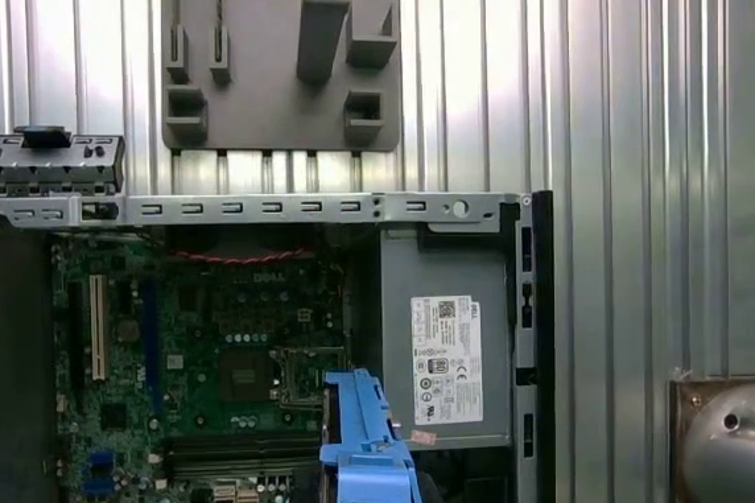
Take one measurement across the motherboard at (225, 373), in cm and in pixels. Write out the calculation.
Actual size ≈ 22.6 cm
Edges: (56, 378), (325, 371)
Size in pixels = sqrt((325 - 56)^2 + (378 - 371)^2) = 269 px
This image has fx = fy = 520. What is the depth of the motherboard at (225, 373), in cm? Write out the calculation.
Distance from the camera = focal length * actual size / size in pixels = 520 * 22.6 / 269 = 43.7 cm
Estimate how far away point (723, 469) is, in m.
0.460
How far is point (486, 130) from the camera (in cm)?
48.2
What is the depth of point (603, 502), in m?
0.499
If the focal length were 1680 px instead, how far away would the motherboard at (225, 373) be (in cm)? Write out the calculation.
Distance from the camera = focal length * actual size / size in pixels = 1680 * 22.6 / 269 = 141.1 cm
